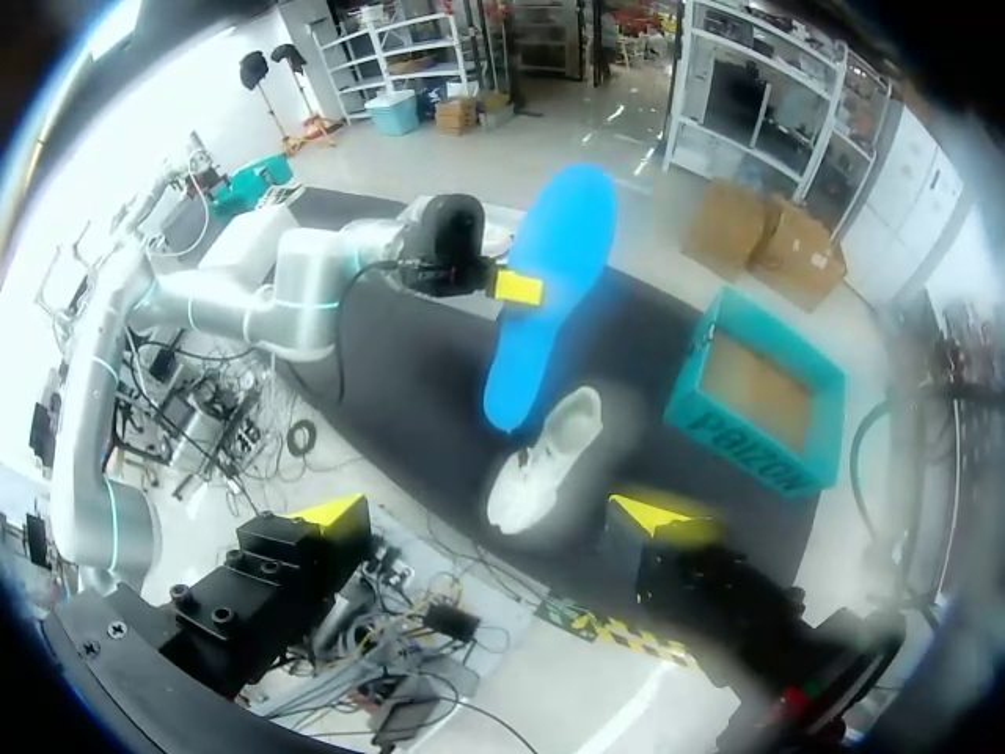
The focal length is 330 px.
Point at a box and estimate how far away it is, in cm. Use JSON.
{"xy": [690, 417], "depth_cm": 53.8}
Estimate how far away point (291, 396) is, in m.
1.628
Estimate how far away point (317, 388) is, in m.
0.738
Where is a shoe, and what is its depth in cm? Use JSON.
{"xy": [551, 450], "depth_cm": 46.5}
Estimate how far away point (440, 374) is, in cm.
71.1
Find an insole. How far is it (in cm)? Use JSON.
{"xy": [569, 236], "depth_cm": 24.2}
